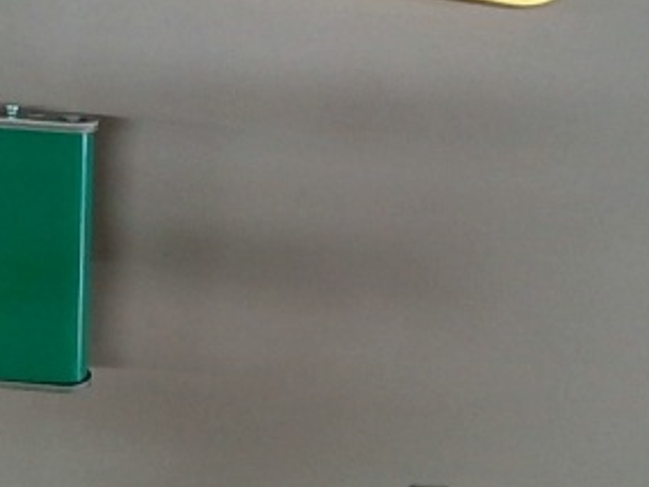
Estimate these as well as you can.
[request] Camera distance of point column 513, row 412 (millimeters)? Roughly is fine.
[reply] 610 mm
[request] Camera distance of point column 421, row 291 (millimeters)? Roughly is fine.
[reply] 577 mm
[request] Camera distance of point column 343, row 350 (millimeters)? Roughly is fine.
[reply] 587 mm
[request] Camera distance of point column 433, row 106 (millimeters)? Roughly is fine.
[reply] 537 mm
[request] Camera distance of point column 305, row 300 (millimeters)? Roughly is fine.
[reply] 573 mm
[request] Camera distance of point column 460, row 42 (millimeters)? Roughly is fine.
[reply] 526 mm
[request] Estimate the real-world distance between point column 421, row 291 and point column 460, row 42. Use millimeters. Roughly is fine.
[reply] 158 mm
